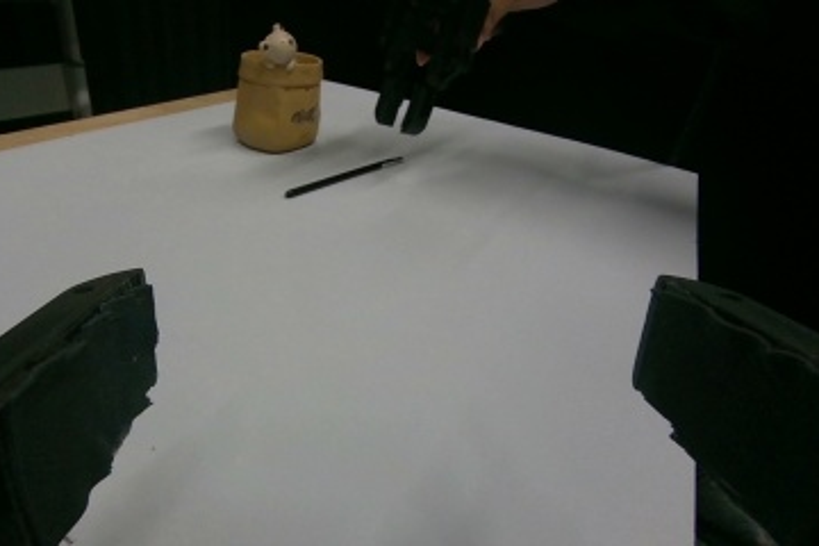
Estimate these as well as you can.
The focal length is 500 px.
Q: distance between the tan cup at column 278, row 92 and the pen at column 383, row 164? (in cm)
Between the tan cup at column 278, row 92 and the pen at column 383, row 164, the distance is 11.2 cm.

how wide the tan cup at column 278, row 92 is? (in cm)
The width of the tan cup at column 278, row 92 is 7.4 cm.

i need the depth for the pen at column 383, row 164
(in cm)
From the viewpoint of this photo, the pen at column 383, row 164 is 45.5 cm away.

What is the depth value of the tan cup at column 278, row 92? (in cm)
In camera coordinates, the tan cup at column 278, row 92 has a depth of 42.9 cm.

